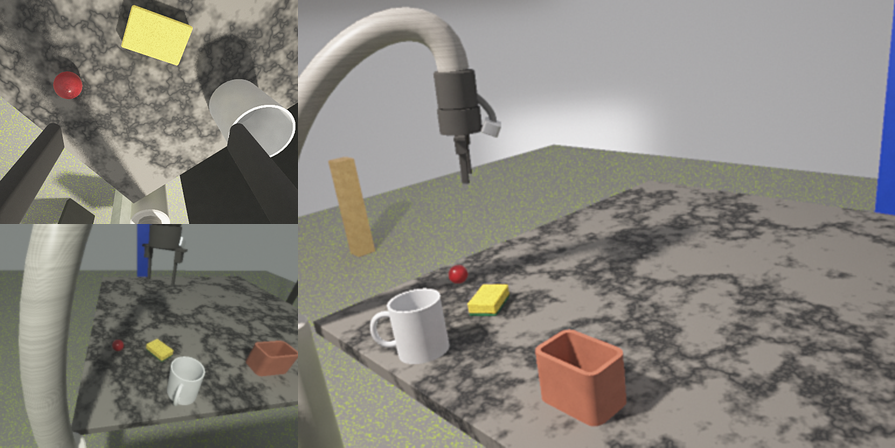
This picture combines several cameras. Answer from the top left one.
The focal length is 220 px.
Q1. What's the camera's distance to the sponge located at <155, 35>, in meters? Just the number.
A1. 0.305

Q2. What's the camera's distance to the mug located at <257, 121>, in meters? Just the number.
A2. 0.372

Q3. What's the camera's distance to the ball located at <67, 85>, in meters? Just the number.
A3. 0.322

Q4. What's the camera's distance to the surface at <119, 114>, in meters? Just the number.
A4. 0.391

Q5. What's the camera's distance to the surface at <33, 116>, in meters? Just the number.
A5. 0.390

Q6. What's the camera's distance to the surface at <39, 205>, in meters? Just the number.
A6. 1.800

